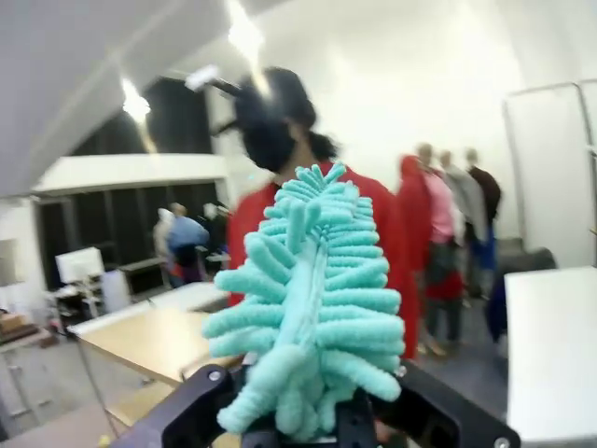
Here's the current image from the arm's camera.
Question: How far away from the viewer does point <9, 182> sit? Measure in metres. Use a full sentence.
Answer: Judging by eye, point <9, 182> is 3.22 m from the camera.

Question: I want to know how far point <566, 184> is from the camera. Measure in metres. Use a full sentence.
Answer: The camera sees point <566, 184> at a depth of 2.68 m.

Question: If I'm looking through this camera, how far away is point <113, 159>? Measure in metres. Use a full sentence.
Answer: Along the camera's viewing axis, point <113, 159> is 5.73 m out.

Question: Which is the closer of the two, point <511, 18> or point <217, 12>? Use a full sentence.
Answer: Between point <511, 18> and point <217, 12>, the lens is nearest to point <217, 12>.

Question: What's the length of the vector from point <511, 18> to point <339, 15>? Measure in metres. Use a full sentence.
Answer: The segment joining point <511, 18> and point <339, 15> has a length of 3.30 m.

